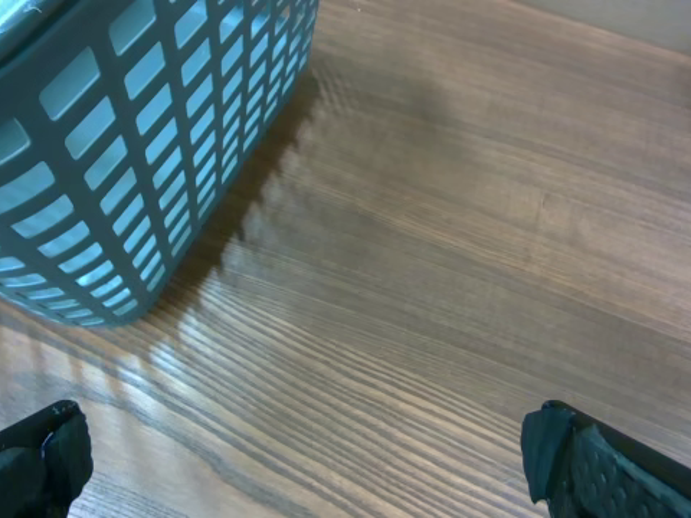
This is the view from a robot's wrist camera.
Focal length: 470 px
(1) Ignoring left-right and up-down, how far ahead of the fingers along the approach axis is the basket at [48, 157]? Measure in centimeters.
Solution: 9.5 centimeters.
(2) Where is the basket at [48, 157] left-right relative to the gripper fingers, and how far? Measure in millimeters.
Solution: I'd say 95 millimeters left.
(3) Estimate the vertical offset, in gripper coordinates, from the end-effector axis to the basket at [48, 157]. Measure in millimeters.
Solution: It's 32 millimeters up in the gripper's frame.
